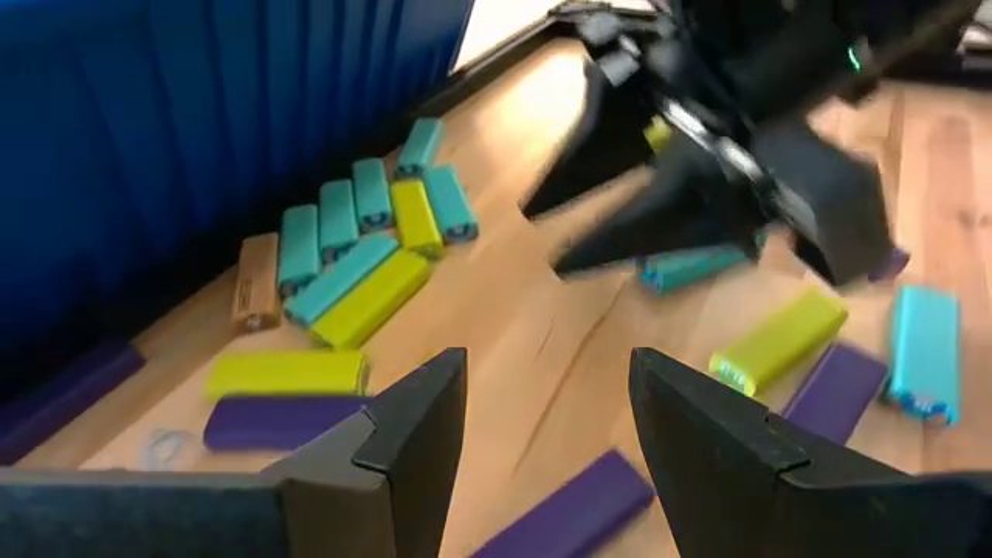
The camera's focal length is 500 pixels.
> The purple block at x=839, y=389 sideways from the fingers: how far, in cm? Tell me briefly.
Maybe 14.3 cm right.
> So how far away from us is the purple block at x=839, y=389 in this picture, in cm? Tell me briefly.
It's about 22.6 cm away.
